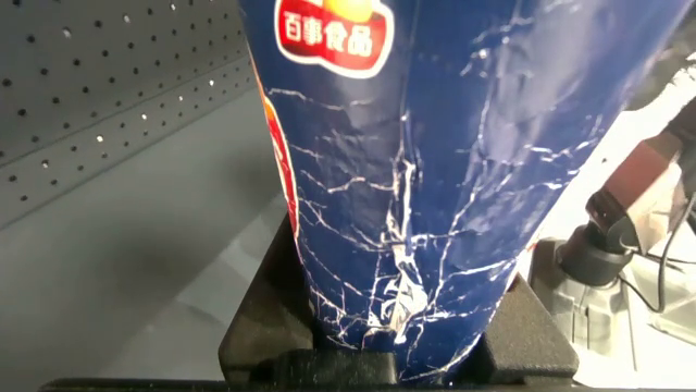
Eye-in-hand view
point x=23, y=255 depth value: 272 millimeters
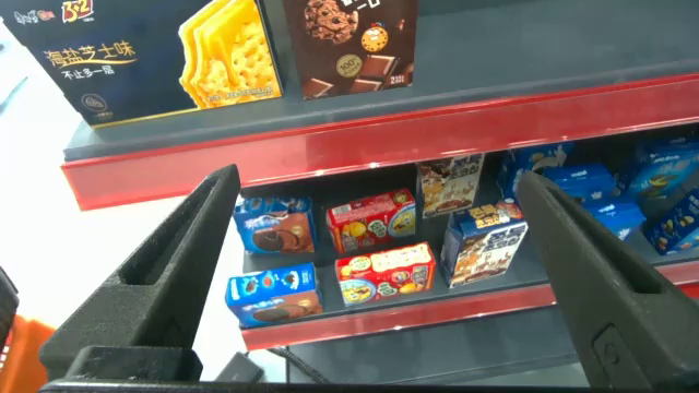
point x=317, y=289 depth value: 542 millimeters
